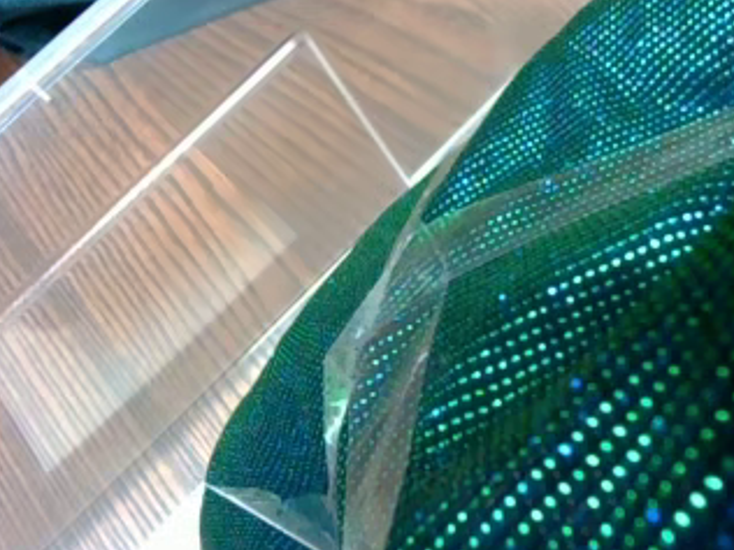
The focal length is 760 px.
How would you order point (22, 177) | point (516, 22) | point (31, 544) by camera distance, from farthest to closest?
1. point (516, 22)
2. point (31, 544)
3. point (22, 177)

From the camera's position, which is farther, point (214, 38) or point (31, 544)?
point (31, 544)

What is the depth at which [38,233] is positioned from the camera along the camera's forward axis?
189 millimetres

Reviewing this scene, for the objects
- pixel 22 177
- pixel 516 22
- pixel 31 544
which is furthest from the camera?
pixel 516 22

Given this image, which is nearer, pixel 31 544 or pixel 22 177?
pixel 22 177

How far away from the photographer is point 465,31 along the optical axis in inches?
11.99

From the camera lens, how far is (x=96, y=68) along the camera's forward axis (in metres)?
0.168

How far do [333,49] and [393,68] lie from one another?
28 mm

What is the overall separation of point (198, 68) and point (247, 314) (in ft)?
0.374

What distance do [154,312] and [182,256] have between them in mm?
24

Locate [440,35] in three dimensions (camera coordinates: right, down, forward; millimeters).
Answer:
(30, -97, 306)

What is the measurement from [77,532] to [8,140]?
157 millimetres

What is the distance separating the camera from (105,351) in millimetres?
290

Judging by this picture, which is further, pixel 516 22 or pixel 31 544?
pixel 516 22

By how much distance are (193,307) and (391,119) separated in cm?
10.4

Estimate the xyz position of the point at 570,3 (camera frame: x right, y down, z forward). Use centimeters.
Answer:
(8.2, -10.9, 29.8)

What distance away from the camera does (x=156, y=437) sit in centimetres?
27.3

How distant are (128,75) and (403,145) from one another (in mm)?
135

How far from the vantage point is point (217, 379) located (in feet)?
0.903

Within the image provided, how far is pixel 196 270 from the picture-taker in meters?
0.293

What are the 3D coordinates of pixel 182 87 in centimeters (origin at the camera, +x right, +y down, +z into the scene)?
(-4.4, -4.5, 18.8)

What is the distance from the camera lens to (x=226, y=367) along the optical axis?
0.905ft

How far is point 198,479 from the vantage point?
26.2cm
